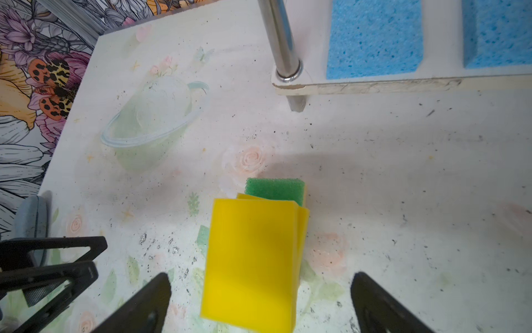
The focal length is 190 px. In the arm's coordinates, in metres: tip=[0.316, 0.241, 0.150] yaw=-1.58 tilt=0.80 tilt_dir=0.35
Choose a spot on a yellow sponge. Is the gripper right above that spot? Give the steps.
Yellow sponge: pixel (252, 267)
Spot straight below the gripper: (279, 268)
Offset right in the image: about -0.020 m
Offset up in the image: about 0.000 m
Image right, in the arm's axes = (cos(yaw), sin(yaw)) = (cos(-1.58), sin(-1.58)) = (-0.009, -1.000)
Image up, in the arm's axes = (-sin(yaw), cos(yaw)) = (1.000, -0.009)
Move = offset right * image right + offset up * image up = -0.020 * (-0.009, -1.000) + 0.000 * (1.000, -0.009) = (0.000, 0.020) m
New position = tip + move = (0.316, 0.241) + (0.000, 0.020) = (0.316, 0.261) m
Distance to move = sqrt(0.000^2 + 0.020^2) = 0.02000 m
Lined up (within 0.02 m)? 0.02000 >= 0.02, so no
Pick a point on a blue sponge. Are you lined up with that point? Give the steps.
Blue sponge: pixel (375, 44)
Spot straight below the gripper: (279, 268)
Offset right in the image: about 0.090 m
Offset up in the image: about 0.174 m
Image right, in the arm's axes = (cos(yaw), sin(yaw)) = (cos(-1.58), sin(-1.58)) = (-0.009, -1.000)
Image up, in the arm's axes = (-sin(yaw), cos(yaw)) = (1.000, -0.009)
Move = offset right * image right + offset up * image up = 0.090 * (-0.009, -1.000) + 0.174 * (1.000, -0.009) = (0.173, -0.092) m
New position = tip + move = (0.316, 0.241) + (0.173, -0.092) = (0.489, 0.149) m
Distance to move = sqrt(0.173^2 + (-0.092)^2) = 0.196 m
Lined up (within 0.02 m)? 0.196 >= 0.02, so no
